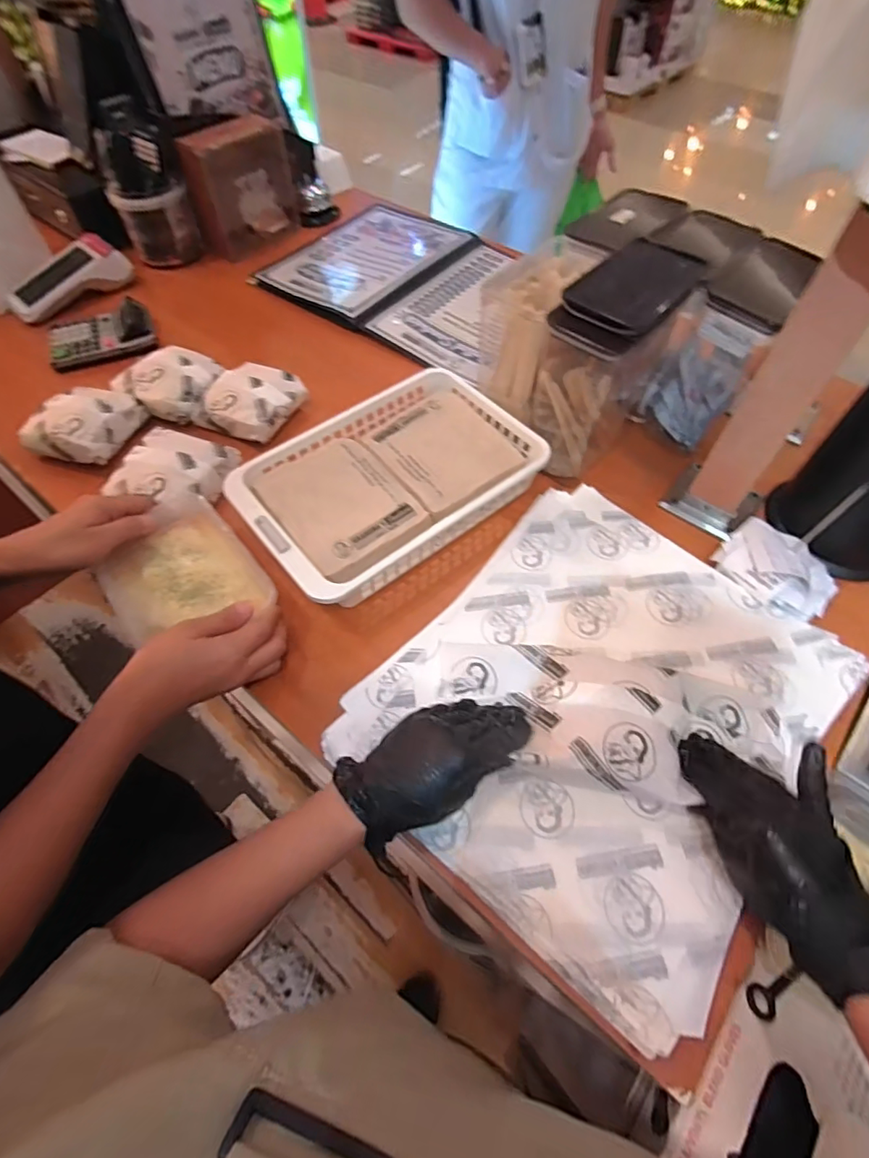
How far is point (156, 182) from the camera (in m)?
0.74
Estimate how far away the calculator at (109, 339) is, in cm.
72.3
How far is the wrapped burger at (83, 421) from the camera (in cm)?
59.7
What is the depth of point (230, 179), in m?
0.80
